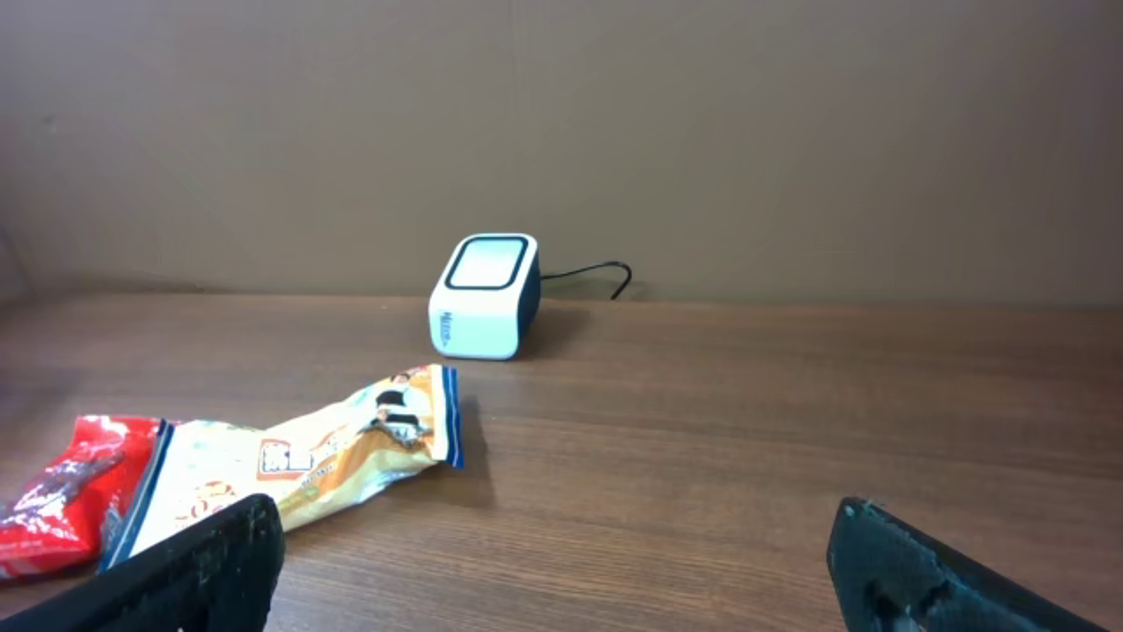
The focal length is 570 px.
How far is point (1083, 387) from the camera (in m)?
0.42
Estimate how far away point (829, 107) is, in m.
0.52
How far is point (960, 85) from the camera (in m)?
0.48
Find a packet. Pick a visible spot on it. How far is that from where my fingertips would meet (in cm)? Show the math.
Where the fingertips would meet: pixel (554, 523), depth ≈ 9.5 cm
Packet: pixel (325, 459), depth ≈ 35.8 cm
Forward = object depth - fingertip depth = 35.8 - 9.5 = 26.3 cm
Right of the fingertips ≈ -14.5 cm
Down from the fingertips ≈ 5.6 cm
Straight-line distance = sqrt(forward^2 + right^2 + down^2) = sqrt(26.3^2 + (-14.5)^2 + 5.6^2) = 30.5 cm
